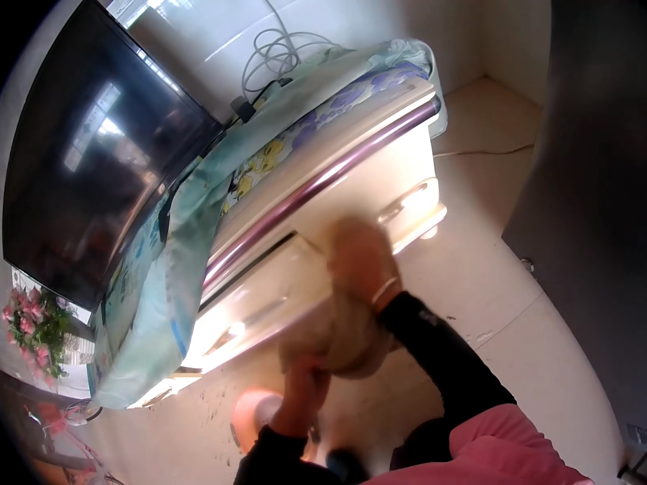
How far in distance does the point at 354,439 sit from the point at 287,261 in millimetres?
519

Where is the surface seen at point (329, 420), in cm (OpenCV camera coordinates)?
(0.4, 50.1, 56.9)

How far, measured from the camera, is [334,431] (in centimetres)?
54.6

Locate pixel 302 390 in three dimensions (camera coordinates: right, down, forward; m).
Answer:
(-0.032, 0.190, 0.280)

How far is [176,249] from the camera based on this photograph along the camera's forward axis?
0.340 meters

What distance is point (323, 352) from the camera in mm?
301

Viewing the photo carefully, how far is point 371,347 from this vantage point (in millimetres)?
314

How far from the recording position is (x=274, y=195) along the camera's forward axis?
1.053 feet

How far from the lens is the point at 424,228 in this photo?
0.560m

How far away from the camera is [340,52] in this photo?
0.401 m

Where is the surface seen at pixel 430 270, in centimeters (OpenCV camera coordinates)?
(28.4, 7.4, 61.6)

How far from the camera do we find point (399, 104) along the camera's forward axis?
0.286 meters

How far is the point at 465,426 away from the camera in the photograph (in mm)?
172
